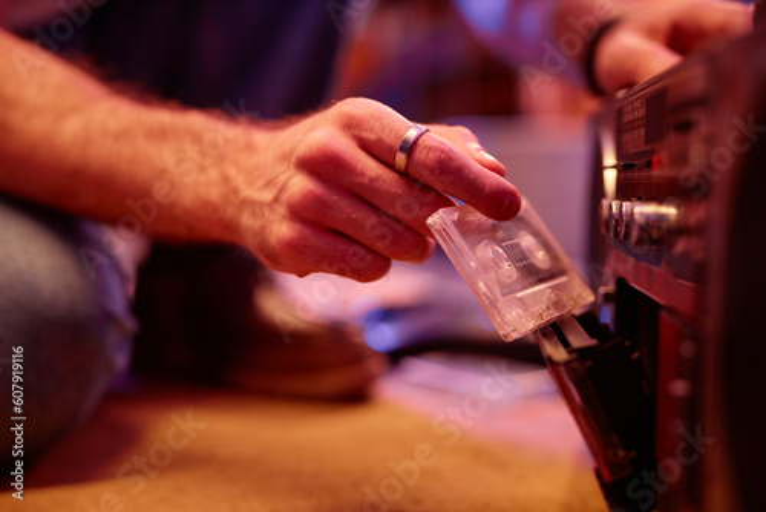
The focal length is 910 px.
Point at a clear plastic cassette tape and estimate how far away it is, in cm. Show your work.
Pixel: (510, 267)
Edge pixels: (438, 210), (570, 311)
Apparent size = sqrt((570 - 438)**2 + (311 - 210)**2) = 166 px
Physical size ~ 7.0 cm
Depth = focal length * physical size / apparent size = 910 * 7.0 / 166 = 38.4 cm
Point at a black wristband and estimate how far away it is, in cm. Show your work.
Pixel: (593, 55)
Edge pixels: (590, 89), (602, 23)
Apparent size = sqrt((602 - 590)**2 + (89 - 23)**2) = 67 px
Physical size ~ 4.2 cm
Depth = focal length * physical size / apparent size = 910 * 4.2 / 67 = 57.0 cm
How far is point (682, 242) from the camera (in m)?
0.32
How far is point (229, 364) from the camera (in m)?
0.71
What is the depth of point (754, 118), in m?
0.29
